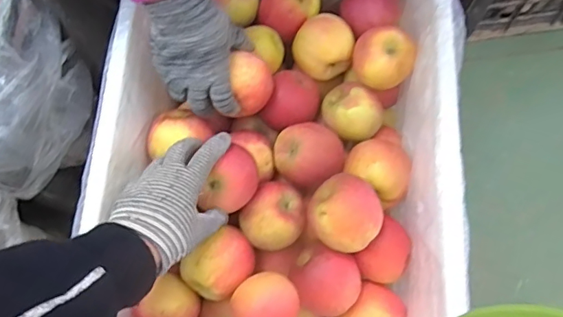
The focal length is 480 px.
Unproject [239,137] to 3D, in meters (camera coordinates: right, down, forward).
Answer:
(-0.048, -0.024, 0.553)

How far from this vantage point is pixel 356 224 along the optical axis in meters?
0.476

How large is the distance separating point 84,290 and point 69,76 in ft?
1.128

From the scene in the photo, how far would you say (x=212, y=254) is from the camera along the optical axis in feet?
1.630

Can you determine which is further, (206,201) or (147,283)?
(206,201)

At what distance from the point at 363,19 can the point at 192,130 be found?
24.2cm

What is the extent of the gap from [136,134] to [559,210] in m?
0.611

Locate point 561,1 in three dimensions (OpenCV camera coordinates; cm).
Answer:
(43.8, -24.5, 75.2)

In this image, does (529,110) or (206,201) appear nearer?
(206,201)

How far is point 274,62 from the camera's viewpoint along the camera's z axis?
58.5 cm

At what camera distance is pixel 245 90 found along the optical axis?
52.1 centimetres

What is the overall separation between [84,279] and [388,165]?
0.322 metres

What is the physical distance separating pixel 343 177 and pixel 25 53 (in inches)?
14.96

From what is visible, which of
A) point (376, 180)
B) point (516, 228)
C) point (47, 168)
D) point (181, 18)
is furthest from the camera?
point (516, 228)

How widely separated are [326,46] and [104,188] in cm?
29.6

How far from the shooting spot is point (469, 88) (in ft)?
2.591

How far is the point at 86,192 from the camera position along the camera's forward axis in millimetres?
461

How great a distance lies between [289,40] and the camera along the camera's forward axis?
602mm

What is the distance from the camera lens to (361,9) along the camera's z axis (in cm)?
57.8

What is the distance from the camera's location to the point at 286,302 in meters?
0.494

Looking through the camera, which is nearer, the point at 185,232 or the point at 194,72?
the point at 185,232

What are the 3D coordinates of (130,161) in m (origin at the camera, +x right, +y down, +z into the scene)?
(-0.160, 0.003, 0.511)

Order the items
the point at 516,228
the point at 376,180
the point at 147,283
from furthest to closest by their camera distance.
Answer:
the point at 516,228, the point at 376,180, the point at 147,283
